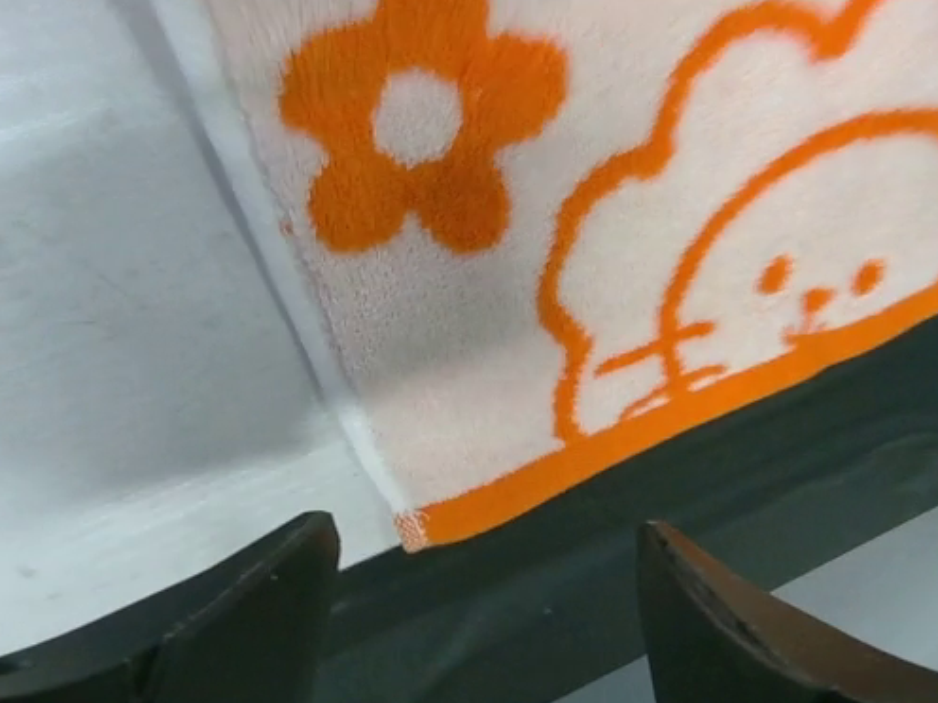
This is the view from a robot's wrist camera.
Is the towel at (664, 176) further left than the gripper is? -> no
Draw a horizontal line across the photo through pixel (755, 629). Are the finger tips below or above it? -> above
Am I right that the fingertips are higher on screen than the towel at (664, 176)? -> no
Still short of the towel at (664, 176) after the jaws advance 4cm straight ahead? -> yes
